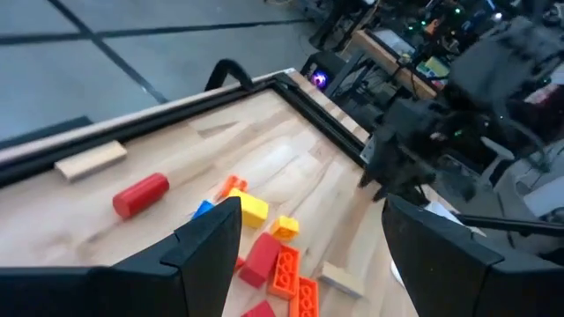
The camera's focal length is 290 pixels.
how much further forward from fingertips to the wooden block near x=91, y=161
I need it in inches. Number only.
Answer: 9
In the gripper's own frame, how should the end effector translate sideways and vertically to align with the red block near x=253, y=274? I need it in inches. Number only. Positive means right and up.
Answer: (-2, -8)
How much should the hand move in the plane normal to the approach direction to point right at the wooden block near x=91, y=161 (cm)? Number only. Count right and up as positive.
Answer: (-25, -6)
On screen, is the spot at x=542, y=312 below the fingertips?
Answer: yes
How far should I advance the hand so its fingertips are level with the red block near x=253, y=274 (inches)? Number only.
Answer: 7
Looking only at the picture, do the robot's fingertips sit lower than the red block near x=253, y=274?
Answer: no
